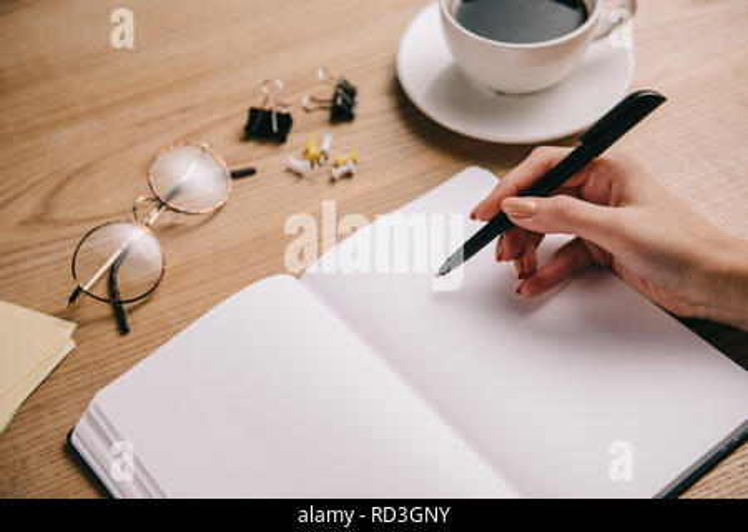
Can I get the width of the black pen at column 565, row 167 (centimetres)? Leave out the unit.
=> 1
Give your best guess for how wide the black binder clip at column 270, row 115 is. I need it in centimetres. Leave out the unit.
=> 3
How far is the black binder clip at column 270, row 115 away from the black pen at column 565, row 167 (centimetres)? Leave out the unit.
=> 18
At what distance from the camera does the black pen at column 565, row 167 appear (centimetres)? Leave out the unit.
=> 40
